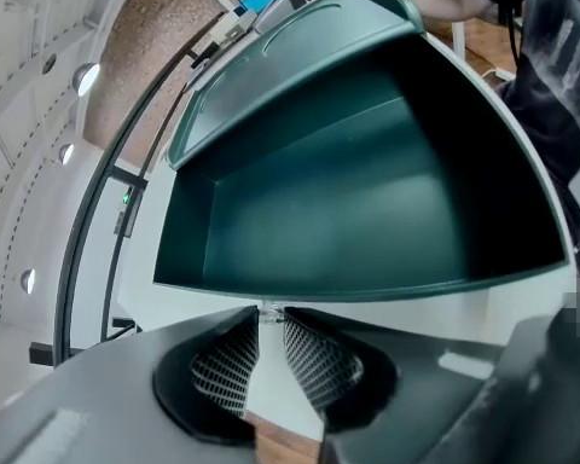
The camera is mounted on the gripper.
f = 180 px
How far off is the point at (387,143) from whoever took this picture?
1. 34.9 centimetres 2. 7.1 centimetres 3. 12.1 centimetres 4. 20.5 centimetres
3.

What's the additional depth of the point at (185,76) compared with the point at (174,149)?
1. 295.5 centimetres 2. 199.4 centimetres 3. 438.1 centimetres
2.

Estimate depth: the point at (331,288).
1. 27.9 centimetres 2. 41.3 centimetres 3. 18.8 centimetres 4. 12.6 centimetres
4.

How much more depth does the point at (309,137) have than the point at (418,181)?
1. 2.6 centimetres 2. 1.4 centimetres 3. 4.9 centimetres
3.

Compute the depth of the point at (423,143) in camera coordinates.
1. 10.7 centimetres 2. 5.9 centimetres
1.

